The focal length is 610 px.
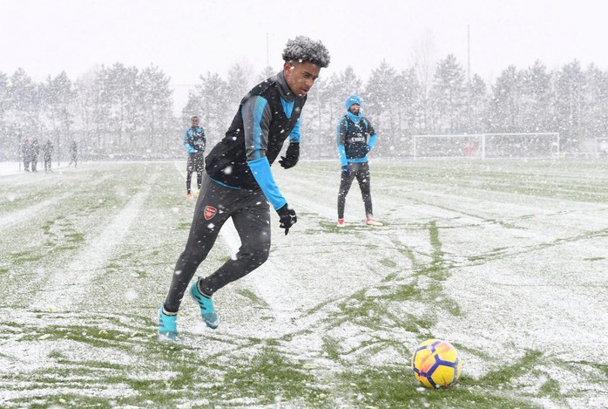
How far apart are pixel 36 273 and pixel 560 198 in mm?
11158

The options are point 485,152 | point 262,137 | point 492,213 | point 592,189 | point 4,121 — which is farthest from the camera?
point 4,121

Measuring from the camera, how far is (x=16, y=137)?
2285 inches

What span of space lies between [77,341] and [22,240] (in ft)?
16.5

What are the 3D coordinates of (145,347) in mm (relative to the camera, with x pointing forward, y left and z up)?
(3705, 965, -867)

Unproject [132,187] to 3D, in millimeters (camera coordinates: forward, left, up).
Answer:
(18969, 5317, 541)

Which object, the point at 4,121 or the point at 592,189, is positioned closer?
the point at 592,189

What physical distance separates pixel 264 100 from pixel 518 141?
6114 cm

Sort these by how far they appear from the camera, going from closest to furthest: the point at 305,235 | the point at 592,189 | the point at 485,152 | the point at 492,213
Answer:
1. the point at 305,235
2. the point at 492,213
3. the point at 592,189
4. the point at 485,152

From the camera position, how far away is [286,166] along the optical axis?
4195 mm

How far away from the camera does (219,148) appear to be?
12.4 feet

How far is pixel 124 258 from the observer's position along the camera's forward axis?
22.1 feet

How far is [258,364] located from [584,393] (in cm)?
168

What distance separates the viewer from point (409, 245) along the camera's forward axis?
291 inches

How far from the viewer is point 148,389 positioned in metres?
3.05

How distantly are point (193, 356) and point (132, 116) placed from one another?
248 ft

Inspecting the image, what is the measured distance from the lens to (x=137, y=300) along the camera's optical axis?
4.86 m

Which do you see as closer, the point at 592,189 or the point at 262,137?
the point at 262,137

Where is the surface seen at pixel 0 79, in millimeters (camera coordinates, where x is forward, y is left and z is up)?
(74625, 37100, 15223)

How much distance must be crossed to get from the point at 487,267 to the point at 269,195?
3303mm

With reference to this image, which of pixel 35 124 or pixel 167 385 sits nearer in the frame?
pixel 167 385

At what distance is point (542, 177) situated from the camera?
71.6 feet

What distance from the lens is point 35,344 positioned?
372 cm
